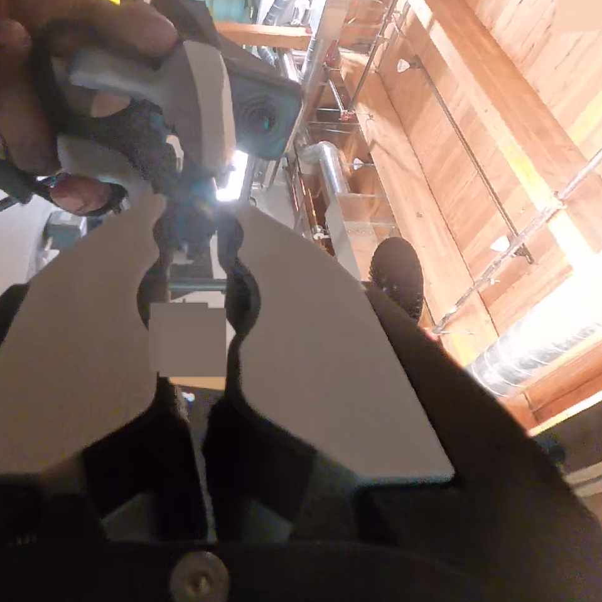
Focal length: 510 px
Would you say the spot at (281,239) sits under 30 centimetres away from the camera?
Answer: Yes
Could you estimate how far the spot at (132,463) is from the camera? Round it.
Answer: 7 centimetres
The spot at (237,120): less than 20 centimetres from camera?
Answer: No
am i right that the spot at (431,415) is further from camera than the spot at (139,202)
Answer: No
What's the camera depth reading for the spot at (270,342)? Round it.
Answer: 9 centimetres
